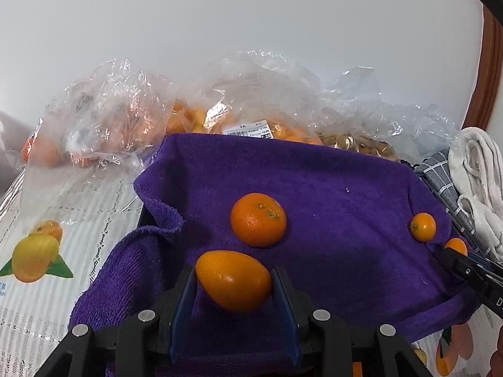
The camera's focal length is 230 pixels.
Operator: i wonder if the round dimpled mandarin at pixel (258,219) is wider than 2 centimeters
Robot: yes
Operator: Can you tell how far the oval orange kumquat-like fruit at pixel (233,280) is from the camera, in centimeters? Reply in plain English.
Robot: The camera is separated from the oval orange kumquat-like fruit at pixel (233,280) by 10.5 centimeters.
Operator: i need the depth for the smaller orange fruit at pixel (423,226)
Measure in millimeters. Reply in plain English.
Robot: From the lens, the smaller orange fruit at pixel (423,226) is about 182 millimeters away.
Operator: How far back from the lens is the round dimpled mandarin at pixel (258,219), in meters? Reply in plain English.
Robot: Measured from the camera, the round dimpled mandarin at pixel (258,219) is 0.154 meters away.
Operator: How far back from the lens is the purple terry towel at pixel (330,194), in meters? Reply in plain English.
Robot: The z-distance from the camera to the purple terry towel at pixel (330,194) is 0.229 meters.
